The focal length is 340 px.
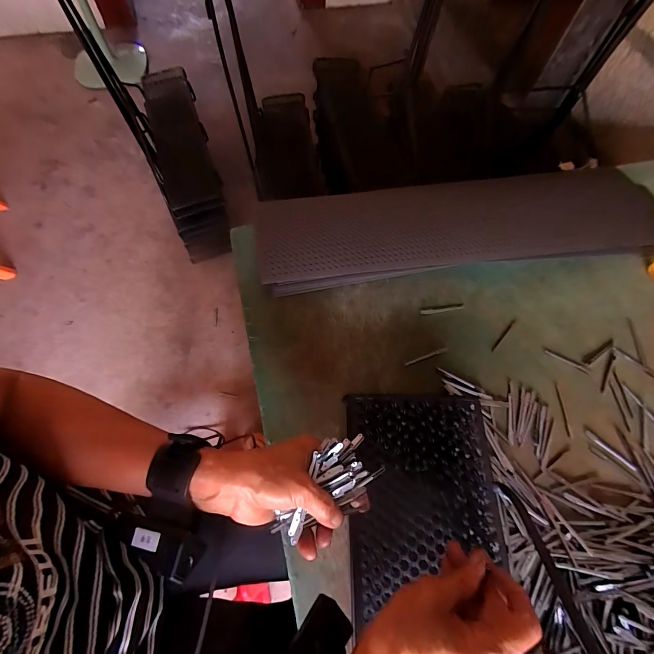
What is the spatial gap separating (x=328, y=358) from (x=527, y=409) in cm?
26.8

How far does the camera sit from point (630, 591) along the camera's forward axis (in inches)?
13.67

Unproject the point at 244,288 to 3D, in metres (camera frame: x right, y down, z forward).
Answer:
(-0.115, -0.054, 0.472)

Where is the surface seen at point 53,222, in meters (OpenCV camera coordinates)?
(-0.939, -0.361, 1.163)

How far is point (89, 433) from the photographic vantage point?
272 mm

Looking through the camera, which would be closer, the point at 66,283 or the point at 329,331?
the point at 329,331

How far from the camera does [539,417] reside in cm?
43.7

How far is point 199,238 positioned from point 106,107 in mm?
831

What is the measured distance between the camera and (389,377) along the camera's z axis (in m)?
0.452

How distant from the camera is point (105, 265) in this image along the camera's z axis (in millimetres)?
1130

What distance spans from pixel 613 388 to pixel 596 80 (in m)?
1.097

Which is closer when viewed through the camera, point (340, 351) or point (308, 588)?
point (308, 588)

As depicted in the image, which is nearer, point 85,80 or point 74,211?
point 74,211

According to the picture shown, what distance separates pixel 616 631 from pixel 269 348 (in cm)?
46.8

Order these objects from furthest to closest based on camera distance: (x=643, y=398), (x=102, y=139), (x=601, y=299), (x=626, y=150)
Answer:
(x=102, y=139)
(x=626, y=150)
(x=601, y=299)
(x=643, y=398)

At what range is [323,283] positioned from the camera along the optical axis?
0.477 m

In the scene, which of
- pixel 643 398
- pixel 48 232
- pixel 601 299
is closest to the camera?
pixel 643 398

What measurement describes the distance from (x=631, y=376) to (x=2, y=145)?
198.4 cm

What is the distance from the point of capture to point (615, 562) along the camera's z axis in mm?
363

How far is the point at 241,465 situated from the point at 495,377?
355mm

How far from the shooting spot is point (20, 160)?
1.265m

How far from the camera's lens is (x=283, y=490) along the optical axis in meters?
0.258

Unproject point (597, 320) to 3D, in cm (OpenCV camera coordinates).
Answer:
(40.4, -1.0, 50.6)
